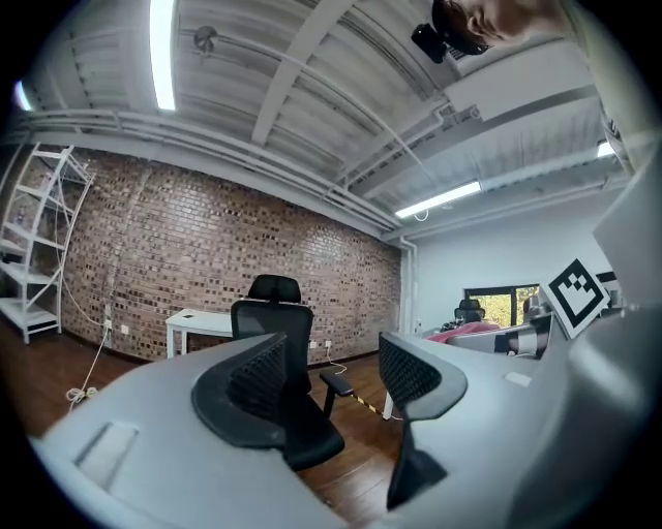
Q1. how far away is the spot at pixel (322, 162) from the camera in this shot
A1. Roughly 2.06 m.

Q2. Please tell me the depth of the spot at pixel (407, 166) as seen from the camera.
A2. 1.69 m from the camera.

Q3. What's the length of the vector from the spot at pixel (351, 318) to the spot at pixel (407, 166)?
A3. Straight line: 2.38 m.

